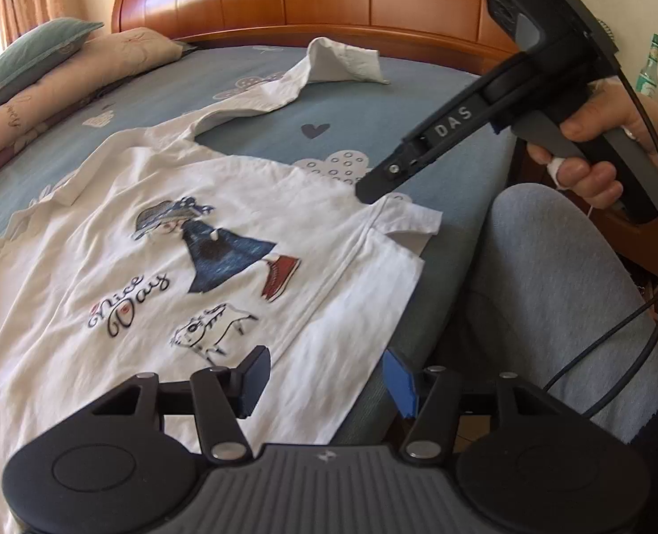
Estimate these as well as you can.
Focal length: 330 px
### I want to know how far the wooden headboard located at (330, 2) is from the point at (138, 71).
Around 60.7 centimetres, point to point.

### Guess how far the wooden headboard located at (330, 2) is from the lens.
Around 64.2 centimetres.

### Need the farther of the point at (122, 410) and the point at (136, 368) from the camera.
Probably the point at (136, 368).

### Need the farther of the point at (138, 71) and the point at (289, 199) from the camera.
That would be the point at (138, 71).

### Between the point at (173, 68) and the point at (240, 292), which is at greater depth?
The point at (173, 68) is the farther one.

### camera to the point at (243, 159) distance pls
34.1 centimetres, roughly.

